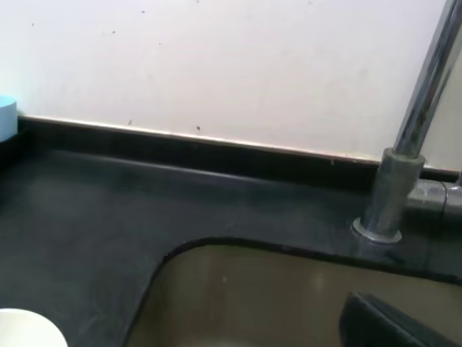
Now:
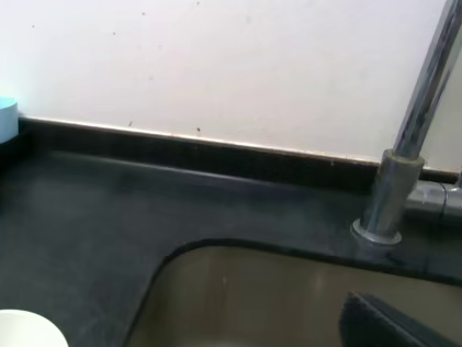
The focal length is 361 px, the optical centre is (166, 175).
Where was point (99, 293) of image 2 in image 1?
[98, 292]
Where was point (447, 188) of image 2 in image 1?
[447, 187]
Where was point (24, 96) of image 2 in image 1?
[23, 94]
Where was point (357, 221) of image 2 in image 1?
[357, 220]
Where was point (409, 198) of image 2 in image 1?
[410, 196]
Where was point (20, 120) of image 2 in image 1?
[19, 118]
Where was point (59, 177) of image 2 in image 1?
[59, 176]
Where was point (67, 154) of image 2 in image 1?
[67, 153]
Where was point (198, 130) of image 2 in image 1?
[197, 128]
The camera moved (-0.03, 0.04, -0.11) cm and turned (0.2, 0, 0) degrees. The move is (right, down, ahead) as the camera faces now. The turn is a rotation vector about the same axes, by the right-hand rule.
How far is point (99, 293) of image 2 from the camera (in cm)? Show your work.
In image 1: (98, 292)
Lens distortion: small
With the camera's turn undone = (98, 292) rotated by (-0.2, 0, 0) degrees = (98, 293)
Shift in x = 98 − 99 = -1 px, too small to triangulate
Depth by eye ≈ 30.9 cm
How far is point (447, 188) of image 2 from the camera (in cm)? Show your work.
In image 1: (447, 187)
Lens distortion: small
With the camera's turn undone = (447, 187) rotated by (-0.2, 0, 0) degrees = (447, 188)
Shift in x = 447 − 447 = 0 px, too small to triangulate
Depth by eye ≈ 35.7 cm
